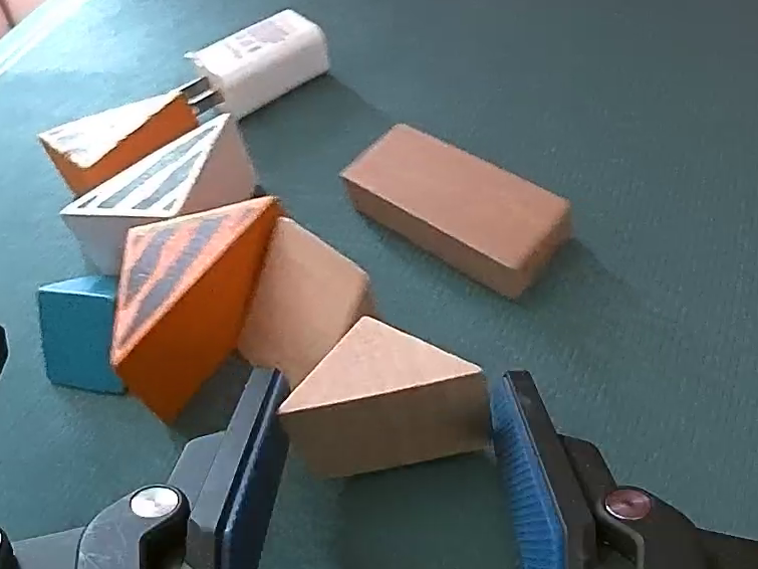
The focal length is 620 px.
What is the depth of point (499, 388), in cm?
11.2
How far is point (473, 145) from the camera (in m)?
0.193
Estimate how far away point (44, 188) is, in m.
0.215
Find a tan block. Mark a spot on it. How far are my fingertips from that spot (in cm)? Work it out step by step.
Where the fingertips would meet: at (392, 396), depth ≈ 12.9 cm
Tan block: at (483, 219), depth ≈ 15.5 cm
Ahead = object depth - fingertip depth = 15.5 - 12.9 = 2.6 cm
Right of the fingertips ≈ 2.3 cm
Down from the fingertips ≈ -3.8 cm
Distance = sqrt(ahead^2 + right^2 + down^2) = sqrt(2.6^2 + 2.3^2 + (-3.8)^2) = 5.1 cm
